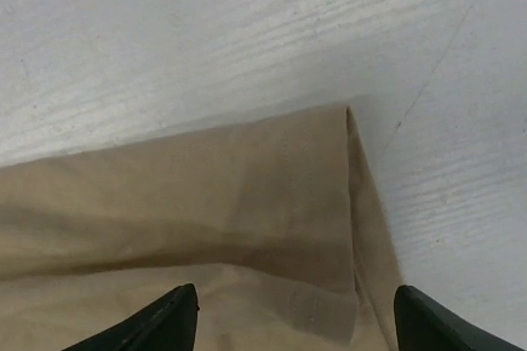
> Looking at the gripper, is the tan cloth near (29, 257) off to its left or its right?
It's left for the tan cloth near (29, 257).
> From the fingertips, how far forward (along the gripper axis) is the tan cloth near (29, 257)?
Approx. 4.7cm.
